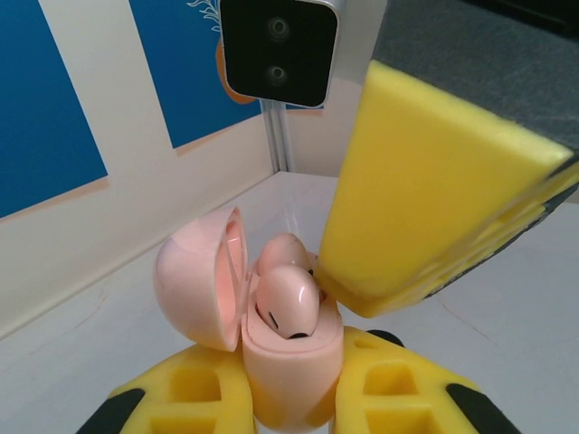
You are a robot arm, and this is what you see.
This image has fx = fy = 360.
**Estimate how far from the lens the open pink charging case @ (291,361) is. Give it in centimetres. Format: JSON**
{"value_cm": 6.2}

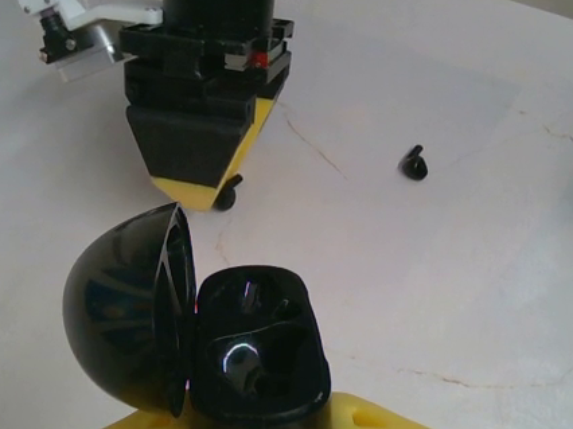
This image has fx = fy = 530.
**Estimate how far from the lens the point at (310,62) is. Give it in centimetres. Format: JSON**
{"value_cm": 43.7}

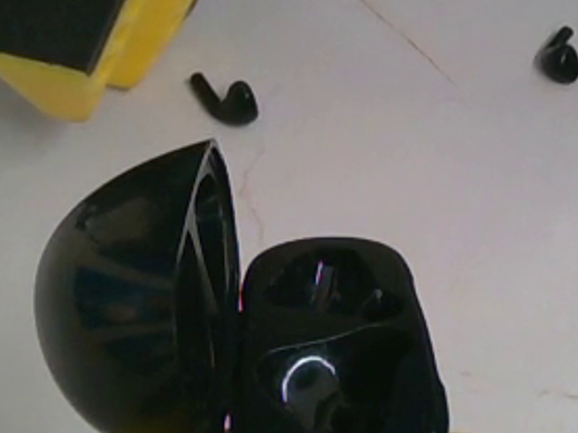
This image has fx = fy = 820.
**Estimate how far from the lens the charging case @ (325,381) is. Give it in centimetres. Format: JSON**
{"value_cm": 8.6}

